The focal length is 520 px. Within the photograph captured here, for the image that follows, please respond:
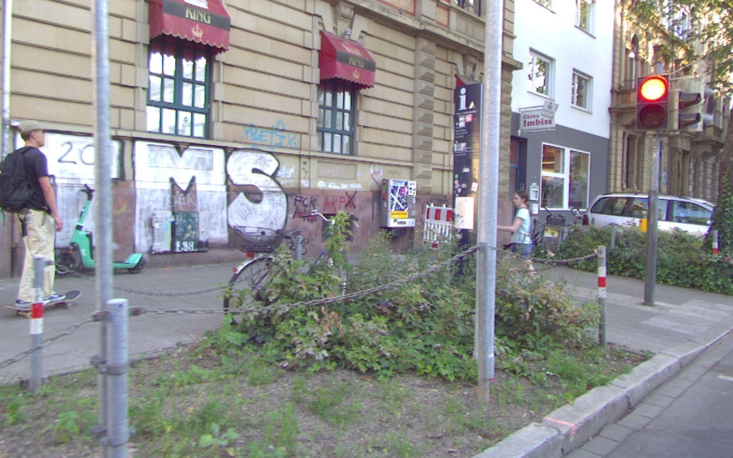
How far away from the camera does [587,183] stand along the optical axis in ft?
68.5

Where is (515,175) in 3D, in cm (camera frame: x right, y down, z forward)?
(477, -168, 1710)

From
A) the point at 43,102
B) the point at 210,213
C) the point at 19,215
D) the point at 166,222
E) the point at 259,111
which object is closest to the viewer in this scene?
the point at 19,215

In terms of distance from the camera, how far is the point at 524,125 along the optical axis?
53.4 feet

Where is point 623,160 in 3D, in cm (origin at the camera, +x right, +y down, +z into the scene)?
(1147, -298, 2412)

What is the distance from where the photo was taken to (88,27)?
1771 mm

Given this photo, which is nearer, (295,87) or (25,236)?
(25,236)

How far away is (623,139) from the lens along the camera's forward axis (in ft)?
79.6

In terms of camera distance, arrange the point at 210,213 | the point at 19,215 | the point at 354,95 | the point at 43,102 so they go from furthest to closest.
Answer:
1. the point at 354,95
2. the point at 210,213
3. the point at 43,102
4. the point at 19,215

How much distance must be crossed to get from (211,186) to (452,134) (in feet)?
13.3

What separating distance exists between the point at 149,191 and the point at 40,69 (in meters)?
2.17

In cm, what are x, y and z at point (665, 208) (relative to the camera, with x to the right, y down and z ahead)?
(757, -53, 1379)

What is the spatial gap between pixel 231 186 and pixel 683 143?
2858cm

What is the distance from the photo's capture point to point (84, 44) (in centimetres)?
177

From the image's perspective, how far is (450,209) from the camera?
7082 millimetres

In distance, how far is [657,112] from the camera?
7.62m

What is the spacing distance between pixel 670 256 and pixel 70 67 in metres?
10.6

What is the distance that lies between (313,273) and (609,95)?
20926 mm

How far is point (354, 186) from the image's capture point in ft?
36.4

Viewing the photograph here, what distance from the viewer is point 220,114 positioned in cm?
865

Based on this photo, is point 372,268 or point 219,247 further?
point 219,247

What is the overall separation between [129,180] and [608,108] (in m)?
20.0

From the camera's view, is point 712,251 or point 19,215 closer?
point 19,215
